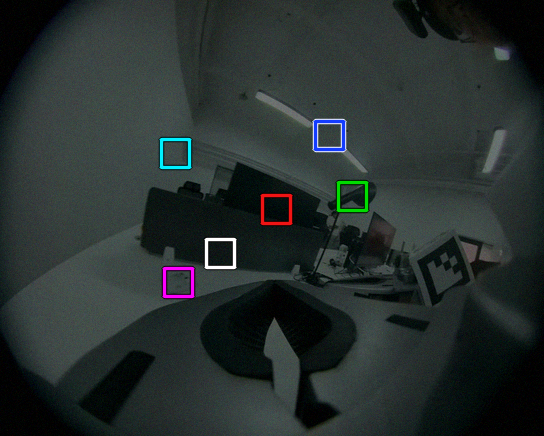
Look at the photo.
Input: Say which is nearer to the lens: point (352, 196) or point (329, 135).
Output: point (352, 196)
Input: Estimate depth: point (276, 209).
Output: 722 mm
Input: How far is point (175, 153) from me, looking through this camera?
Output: 2086 mm
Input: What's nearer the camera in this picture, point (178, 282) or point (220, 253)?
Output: point (178, 282)
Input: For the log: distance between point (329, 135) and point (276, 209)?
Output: 3333 mm
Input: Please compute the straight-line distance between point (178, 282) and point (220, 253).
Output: 189 mm
